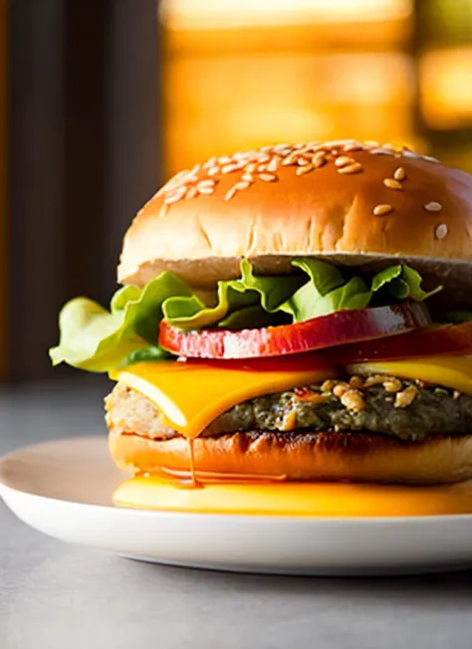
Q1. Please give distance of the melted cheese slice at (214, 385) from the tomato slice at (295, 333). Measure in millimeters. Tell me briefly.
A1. They're about 27 millimeters apart.

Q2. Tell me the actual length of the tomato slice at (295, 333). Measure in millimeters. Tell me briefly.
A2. Maybe 75 millimeters.

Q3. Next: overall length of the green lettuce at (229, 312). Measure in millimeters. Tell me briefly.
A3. It measures roughly 115 millimeters.

